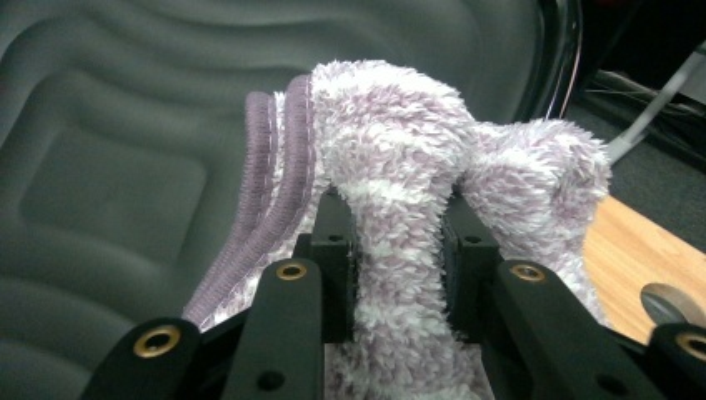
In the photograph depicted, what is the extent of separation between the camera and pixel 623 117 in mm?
1507

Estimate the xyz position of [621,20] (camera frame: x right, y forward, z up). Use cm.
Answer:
(90.6, 120.7, 60.1)

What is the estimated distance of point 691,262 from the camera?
0.324 m

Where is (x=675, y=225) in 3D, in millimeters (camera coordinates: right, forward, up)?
(1057, 1176, -86)

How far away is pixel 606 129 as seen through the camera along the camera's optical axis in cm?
146.4

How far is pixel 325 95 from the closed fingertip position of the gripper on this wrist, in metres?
0.045

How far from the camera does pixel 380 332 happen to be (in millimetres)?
81

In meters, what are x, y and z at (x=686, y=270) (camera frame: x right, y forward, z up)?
(0.295, 0.317, -0.063)

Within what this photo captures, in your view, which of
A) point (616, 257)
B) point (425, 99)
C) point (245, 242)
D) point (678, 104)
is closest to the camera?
point (425, 99)

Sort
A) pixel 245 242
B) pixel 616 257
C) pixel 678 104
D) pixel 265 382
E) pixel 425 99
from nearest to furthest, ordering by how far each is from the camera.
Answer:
pixel 265 382, pixel 425 99, pixel 245 242, pixel 616 257, pixel 678 104

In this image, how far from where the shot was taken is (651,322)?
0.282m

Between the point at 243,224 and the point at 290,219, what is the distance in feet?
0.067

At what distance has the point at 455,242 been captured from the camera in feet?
0.263

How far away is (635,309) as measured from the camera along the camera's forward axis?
0.288m

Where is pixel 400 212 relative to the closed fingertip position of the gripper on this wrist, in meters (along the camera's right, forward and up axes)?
(0.003, -0.025, 0.003)

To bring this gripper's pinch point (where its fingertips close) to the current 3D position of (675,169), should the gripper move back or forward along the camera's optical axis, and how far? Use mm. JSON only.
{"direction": "forward", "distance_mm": 1242}

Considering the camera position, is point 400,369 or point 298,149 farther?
point 298,149

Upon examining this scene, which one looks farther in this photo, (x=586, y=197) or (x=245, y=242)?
(x=245, y=242)

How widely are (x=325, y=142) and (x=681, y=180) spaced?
1.708 m

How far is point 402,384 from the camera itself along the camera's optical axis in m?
0.081

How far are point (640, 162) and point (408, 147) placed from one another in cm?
166.9

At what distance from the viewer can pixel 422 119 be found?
0.322 ft

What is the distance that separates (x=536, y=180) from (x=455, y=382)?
0.055m

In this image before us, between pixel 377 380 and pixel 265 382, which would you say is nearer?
pixel 265 382

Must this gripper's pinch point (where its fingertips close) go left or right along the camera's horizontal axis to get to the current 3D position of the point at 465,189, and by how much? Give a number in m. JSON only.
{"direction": "right", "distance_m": 0.024}

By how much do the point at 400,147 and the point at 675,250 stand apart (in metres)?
0.376

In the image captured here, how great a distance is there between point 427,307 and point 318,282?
2.9 cm
